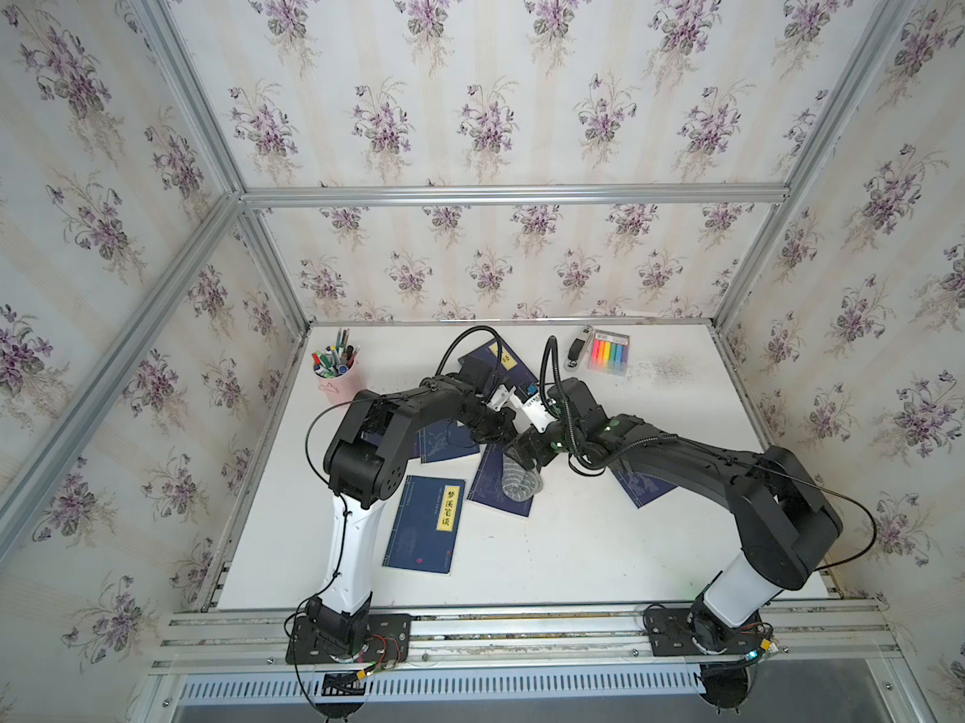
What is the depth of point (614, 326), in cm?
126.3
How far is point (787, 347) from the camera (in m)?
1.03
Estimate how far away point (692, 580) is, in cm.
80.9
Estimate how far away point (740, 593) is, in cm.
57.7
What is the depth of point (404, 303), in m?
1.23
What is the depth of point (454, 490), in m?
0.91
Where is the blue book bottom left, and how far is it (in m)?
(422, 537), 0.853 m
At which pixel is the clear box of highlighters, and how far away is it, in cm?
(608, 350), 116.3 cm
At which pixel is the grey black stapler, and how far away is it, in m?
(576, 350), 1.104 m
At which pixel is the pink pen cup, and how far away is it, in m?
(338, 369), 0.987 m
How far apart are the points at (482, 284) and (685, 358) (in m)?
0.57
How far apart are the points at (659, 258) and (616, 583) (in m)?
0.79
